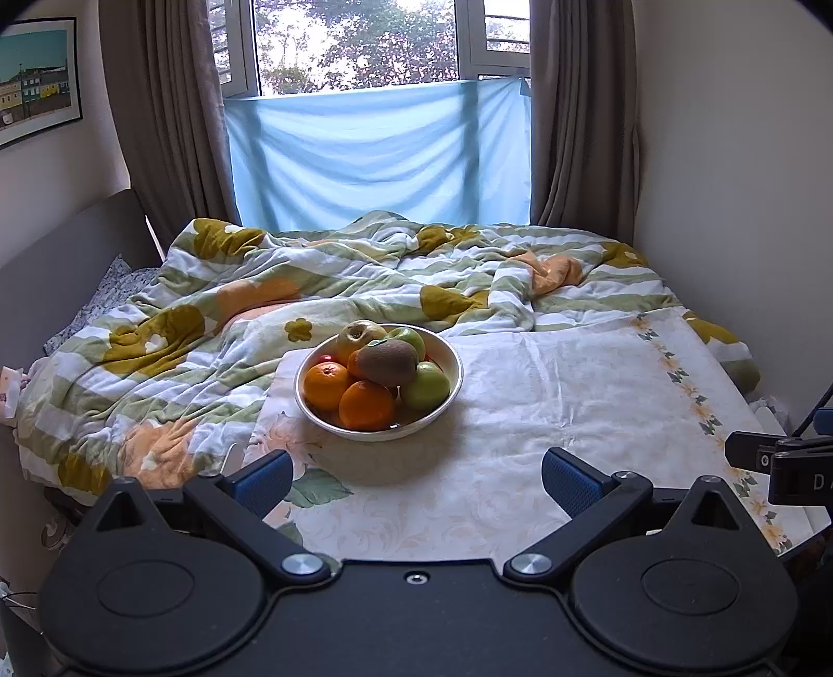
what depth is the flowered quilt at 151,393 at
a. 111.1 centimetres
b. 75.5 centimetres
b
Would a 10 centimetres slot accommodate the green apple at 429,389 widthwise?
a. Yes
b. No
a
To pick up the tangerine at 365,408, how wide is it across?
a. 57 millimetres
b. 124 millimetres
a
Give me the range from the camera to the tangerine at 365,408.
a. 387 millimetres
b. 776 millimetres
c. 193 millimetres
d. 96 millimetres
a
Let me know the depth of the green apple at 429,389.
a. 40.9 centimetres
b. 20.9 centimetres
a
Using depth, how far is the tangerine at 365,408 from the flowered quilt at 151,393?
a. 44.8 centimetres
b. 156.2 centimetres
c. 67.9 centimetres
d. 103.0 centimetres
c
